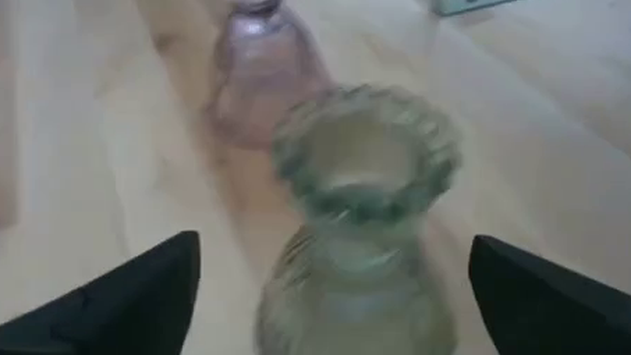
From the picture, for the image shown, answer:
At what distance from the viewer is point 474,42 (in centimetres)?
27.6

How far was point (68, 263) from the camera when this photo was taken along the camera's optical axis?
0.19 meters

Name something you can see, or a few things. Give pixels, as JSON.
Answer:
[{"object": "holder", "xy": [357, 256]}]

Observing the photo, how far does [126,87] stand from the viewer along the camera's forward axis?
26.5 centimetres

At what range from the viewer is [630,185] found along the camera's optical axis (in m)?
0.20

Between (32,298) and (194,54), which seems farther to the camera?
(194,54)

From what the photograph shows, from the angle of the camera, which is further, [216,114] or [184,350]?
[216,114]

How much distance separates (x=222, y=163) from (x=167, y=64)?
0.10 meters

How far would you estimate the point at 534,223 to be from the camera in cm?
19.0

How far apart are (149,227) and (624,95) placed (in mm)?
245

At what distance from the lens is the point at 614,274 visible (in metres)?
0.17

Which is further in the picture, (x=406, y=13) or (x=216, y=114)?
(x=406, y=13)

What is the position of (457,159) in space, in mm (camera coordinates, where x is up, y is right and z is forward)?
(8, 66, 215)

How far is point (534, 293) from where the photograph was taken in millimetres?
82

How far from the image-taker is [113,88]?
265mm

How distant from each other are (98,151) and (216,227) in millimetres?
87

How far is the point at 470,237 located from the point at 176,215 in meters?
0.13

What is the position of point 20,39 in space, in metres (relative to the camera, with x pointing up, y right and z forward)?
(0.098, -0.209, 0.309)
